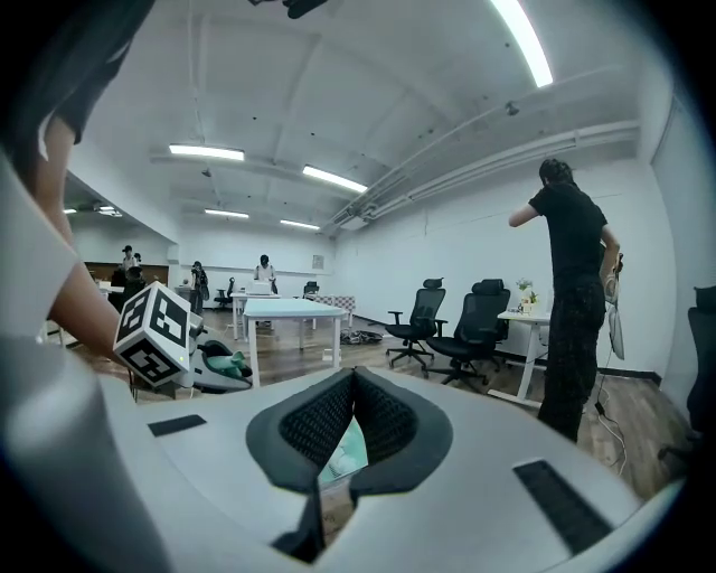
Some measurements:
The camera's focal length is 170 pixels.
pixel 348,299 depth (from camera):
3.8 m
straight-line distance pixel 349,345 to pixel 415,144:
3.8 m
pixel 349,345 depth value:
2.6 m
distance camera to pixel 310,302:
1.9 m
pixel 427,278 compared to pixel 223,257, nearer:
Pixel 427,278
